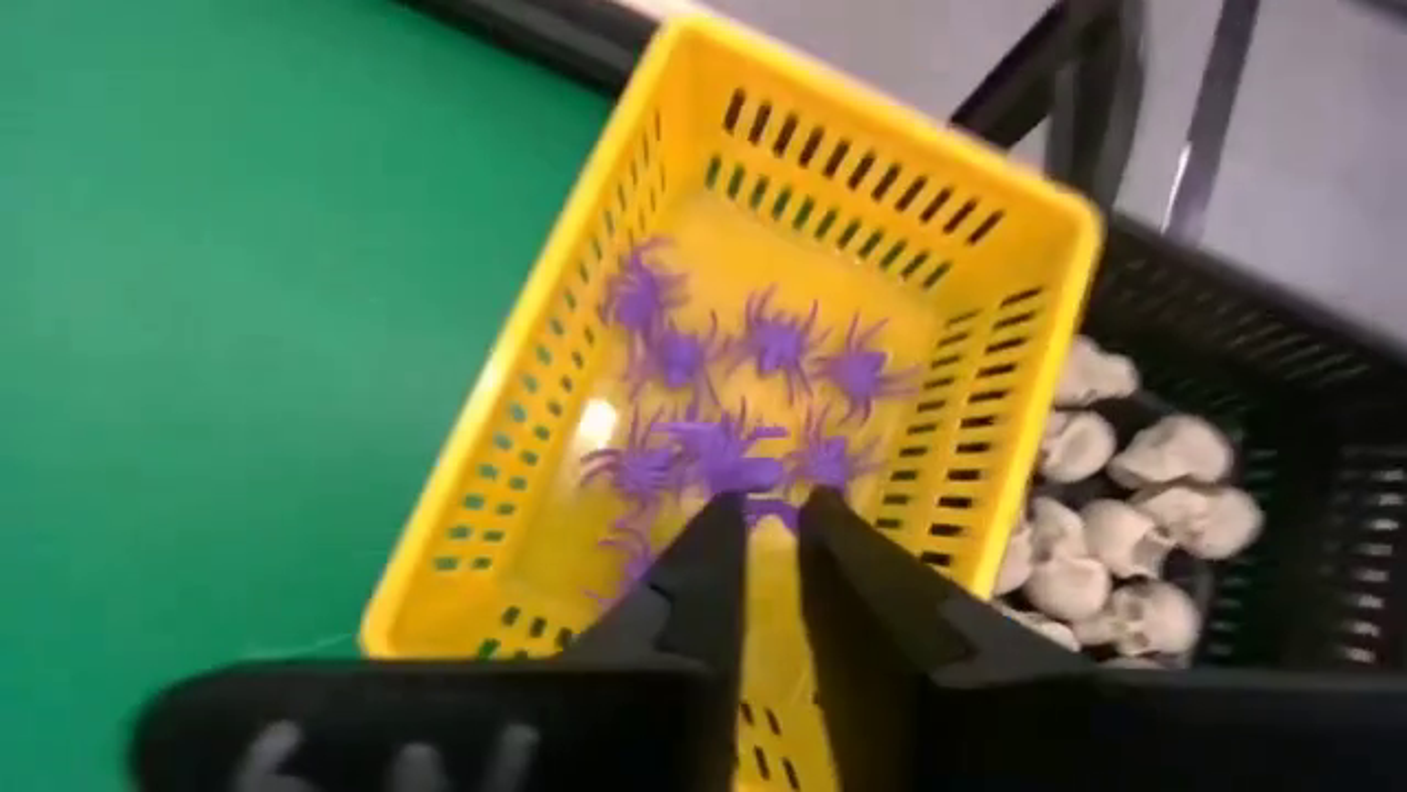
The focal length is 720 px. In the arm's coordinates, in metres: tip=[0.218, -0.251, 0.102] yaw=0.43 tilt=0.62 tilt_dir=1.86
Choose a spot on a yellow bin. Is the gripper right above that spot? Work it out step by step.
Yellow bin: pixel (486, 507)
Spot straight below the gripper: (714, 547)
Gap right in the picture ≈ -0.055 m
Gap up in the picture ≈ 0.007 m
Picture right, in the arm's axes = (cos(yaw), sin(yaw)) = (cos(0.43), sin(0.43)) = (0.909, 0.417)
Picture up, in the arm's axes = (-sin(yaw), cos(yaw)) = (-0.417, 0.909)
Move = gap right × picture right + gap up × picture up = -0.055 × (0.909, 0.417) + 0.007 × (-0.417, 0.909) = (-0.053, -0.017) m
Target = tip + move = (0.218, -0.251) + (-0.053, -0.017) = (0.165, -0.268) m
Distance to move = √((-0.053)² + (-0.017)²) = 0.056 m
Lined up (within 0.02 m)? 0.056 ≥ 0.02, so no
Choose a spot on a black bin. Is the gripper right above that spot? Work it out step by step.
Black bin: pixel (1232, 441)
Spot straight below the gripper: (714, 547)
Gap right in the picture ≈ 0.155 m
Gap up in the picture ≈ 0.031 m
Picture right, in the arm's axes = (cos(yaw), sin(yaw)) = (cos(0.43), sin(0.43)) = (0.909, 0.417)
Picture up, in the arm's axes = (-sin(yaw), cos(yaw)) = (-0.417, 0.909)
Move = gap right × picture right + gap up × picture up = 0.155 × (0.909, 0.417) + 0.031 × (-0.417, 0.909) = (0.128, 0.093) m
Target = tip + move = (0.218, -0.251) + (0.128, 0.093) = (0.346, -0.158) m
Distance to move = √(0.128² + 0.093²) = 0.158 m
Lined up (within 0.02 m)? 0.158 ≥ 0.02, so no
